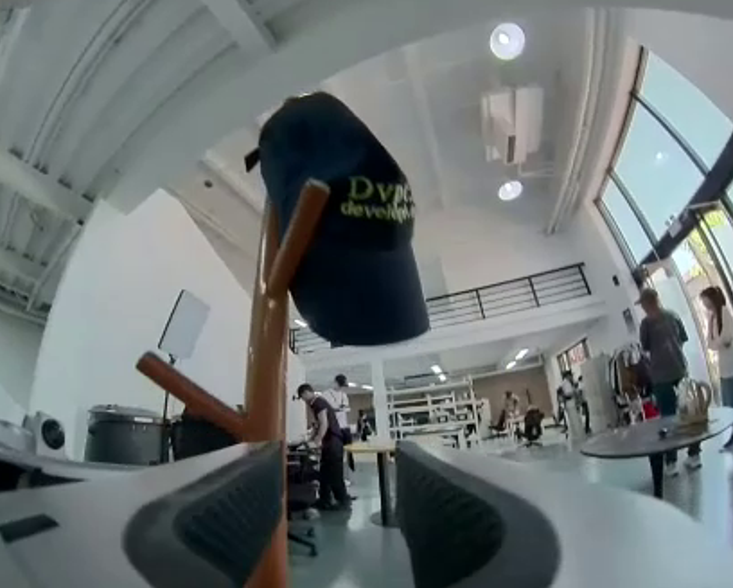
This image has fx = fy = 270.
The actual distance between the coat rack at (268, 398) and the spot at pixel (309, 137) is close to 0.2 m.
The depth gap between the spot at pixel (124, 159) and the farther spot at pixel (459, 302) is 4.2 m.
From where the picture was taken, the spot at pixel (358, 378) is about 5.8 m away.
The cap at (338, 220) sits 0.2 m from the camera.
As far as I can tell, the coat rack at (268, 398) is 0.2 m from the camera.
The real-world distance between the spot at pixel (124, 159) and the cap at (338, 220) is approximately 2.1 m.
